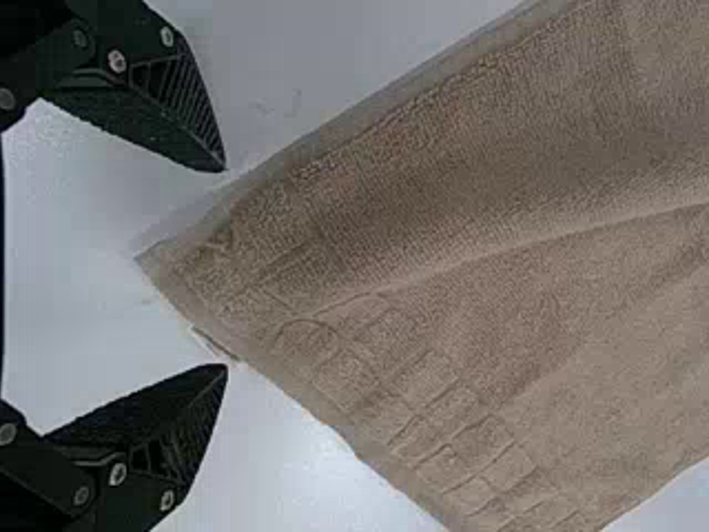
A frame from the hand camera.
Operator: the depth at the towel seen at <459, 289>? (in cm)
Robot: 22.8 cm
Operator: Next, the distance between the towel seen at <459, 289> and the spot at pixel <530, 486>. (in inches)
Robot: 5.8 in
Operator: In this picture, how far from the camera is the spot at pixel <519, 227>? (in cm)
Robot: 21.0 cm
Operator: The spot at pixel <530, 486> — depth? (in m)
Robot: 0.285 m
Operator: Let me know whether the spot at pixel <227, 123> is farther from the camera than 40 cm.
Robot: No
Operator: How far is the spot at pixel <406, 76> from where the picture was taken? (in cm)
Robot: 18.7 cm
